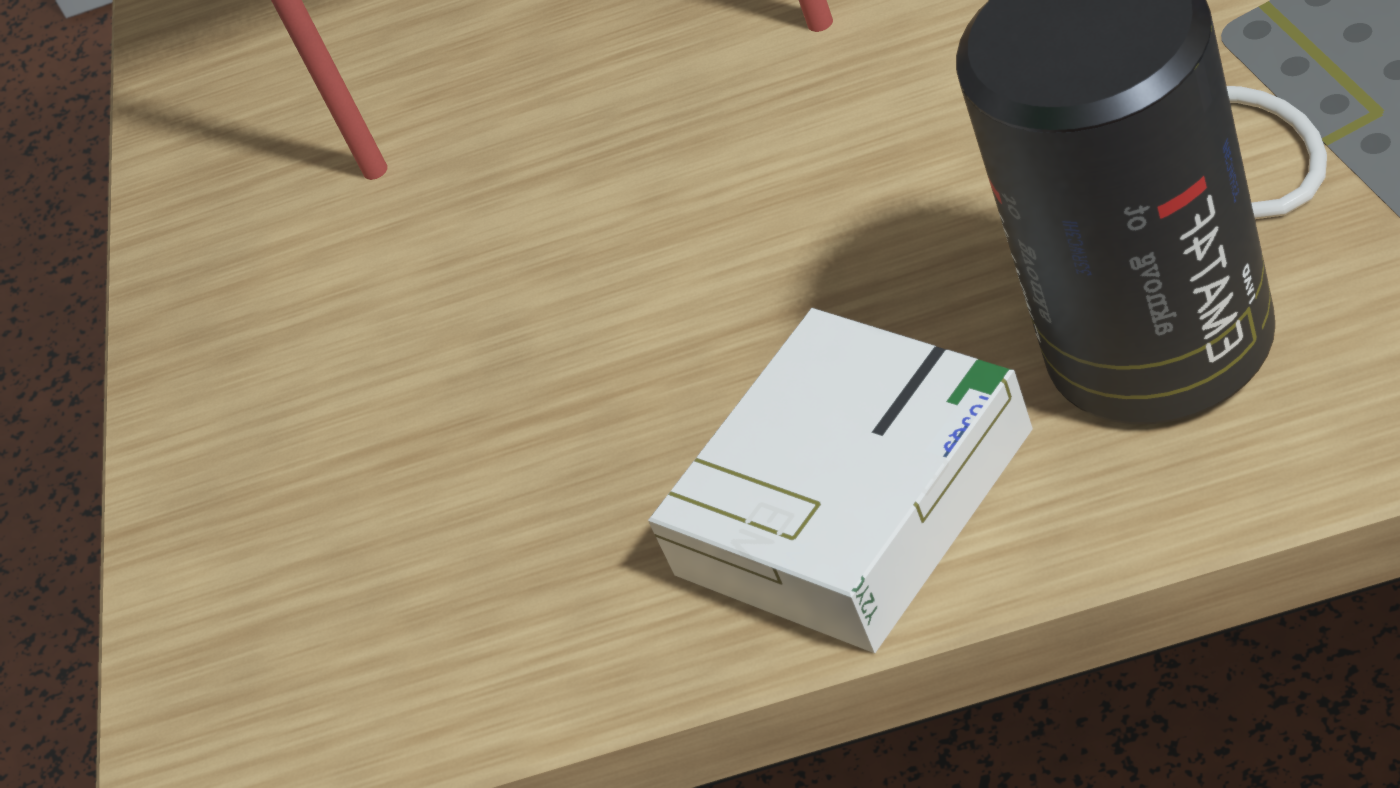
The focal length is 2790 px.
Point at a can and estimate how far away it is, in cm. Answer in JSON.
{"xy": [1121, 199], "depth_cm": 70.9}
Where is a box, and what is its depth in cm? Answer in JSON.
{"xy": [843, 477], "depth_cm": 76.2}
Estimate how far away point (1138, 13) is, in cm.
70.7
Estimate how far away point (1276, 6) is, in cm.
87.5
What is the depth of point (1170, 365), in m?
0.755
